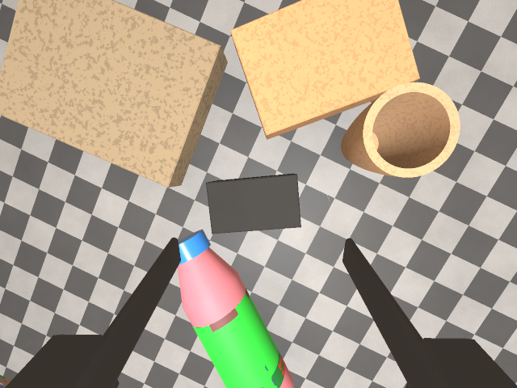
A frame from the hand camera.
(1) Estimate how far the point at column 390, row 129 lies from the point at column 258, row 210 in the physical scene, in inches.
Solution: 4
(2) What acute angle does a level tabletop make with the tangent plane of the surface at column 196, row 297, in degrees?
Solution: 20
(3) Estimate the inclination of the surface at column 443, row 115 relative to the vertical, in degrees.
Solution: 2
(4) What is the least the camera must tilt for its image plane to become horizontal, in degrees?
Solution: 7
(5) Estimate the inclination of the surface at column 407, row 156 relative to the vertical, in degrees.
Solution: 6
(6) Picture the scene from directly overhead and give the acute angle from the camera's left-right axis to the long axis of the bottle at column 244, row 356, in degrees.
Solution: 63
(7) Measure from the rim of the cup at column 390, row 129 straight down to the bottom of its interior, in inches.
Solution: 2
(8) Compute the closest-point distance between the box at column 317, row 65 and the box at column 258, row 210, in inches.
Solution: 1
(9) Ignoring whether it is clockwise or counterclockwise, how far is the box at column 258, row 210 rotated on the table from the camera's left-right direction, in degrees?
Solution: 5
